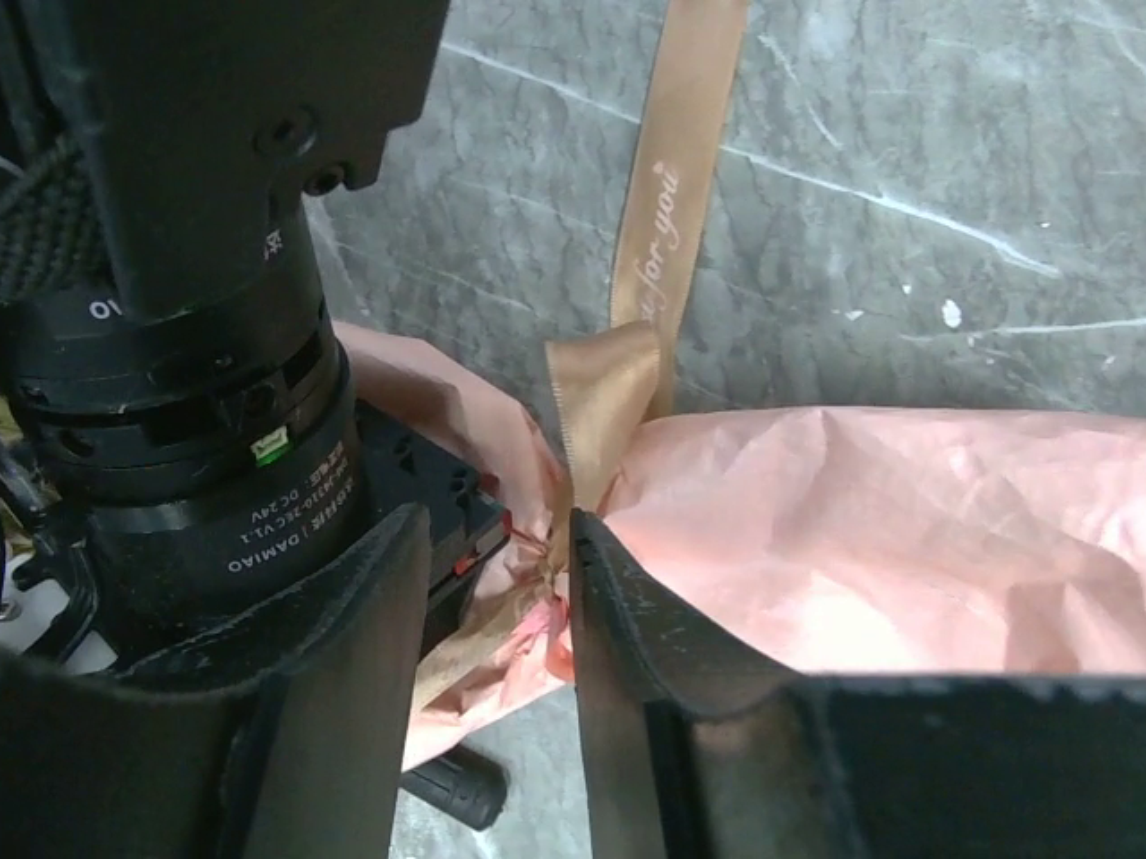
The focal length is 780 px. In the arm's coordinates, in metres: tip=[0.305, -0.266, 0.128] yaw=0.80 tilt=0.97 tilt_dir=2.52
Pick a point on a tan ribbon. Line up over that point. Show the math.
Tan ribbon: pixel (670, 199)
Spot straight below the gripper: (586, 507)
Offset right in the picture ≈ 0.028 m
Offset up in the picture ≈ 0.102 m
Picture right, in the arm's axes = (cos(yaw), sin(yaw)) = (cos(0.80), sin(0.80)) = (0.697, 0.717)
Picture up, in the arm's axes = (-sin(yaw), cos(yaw)) = (-0.717, 0.697)
Move = offset right · picture right + offset up · picture up = 0.028 · (0.697, 0.717) + 0.102 · (-0.717, 0.697) = (-0.054, 0.091) m
Goal = tip + move = (0.305, -0.266) + (-0.054, 0.091) = (0.251, -0.175) m
Length of the move = √((-0.054)² + 0.091²) = 0.106 m
Lined up to begin with (within 0.02 m)? 0.106 ≥ 0.02, so no
